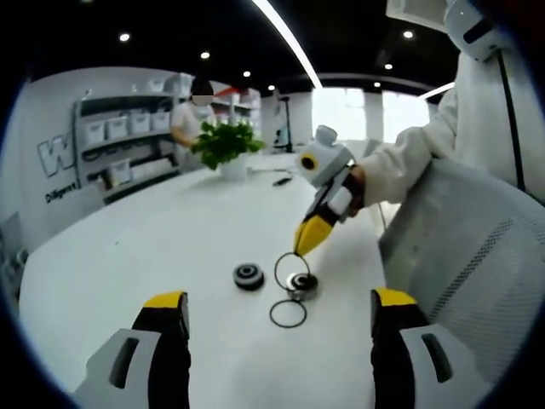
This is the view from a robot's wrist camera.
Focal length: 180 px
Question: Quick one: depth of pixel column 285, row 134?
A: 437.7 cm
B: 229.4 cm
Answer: B

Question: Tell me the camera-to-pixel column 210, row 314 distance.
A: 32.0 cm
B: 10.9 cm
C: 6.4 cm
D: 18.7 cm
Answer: D

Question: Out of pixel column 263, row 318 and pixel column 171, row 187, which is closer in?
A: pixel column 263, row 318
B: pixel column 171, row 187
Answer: A

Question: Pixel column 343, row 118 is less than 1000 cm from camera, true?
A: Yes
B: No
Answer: A

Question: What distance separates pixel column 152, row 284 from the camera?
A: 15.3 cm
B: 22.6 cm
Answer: B

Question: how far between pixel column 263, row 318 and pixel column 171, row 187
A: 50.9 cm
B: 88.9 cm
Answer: B

